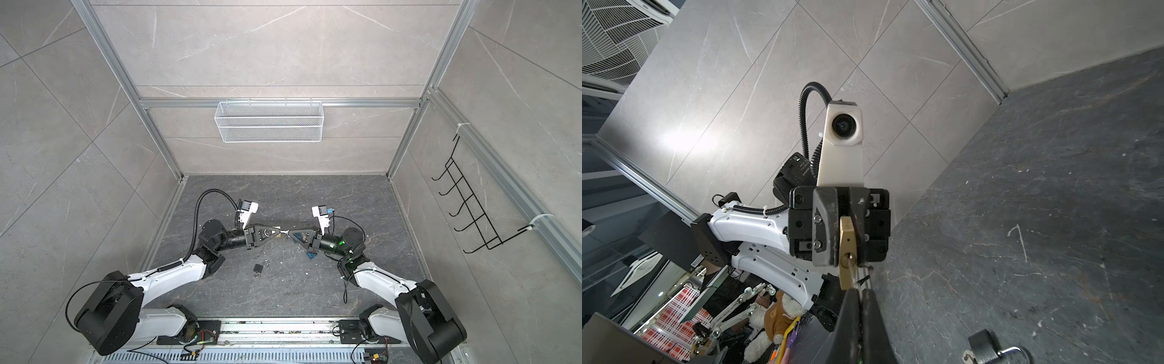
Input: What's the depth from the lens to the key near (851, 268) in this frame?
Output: 119 millimetres
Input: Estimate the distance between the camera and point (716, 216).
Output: 385 millimetres
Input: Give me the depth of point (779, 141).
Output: 704 millimetres
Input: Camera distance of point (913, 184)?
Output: 769 millimetres
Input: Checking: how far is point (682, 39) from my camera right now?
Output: 631 millimetres
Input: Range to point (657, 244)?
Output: 758 millimetres
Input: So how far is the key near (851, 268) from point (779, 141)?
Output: 671 millimetres
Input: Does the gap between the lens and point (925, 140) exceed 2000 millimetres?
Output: No
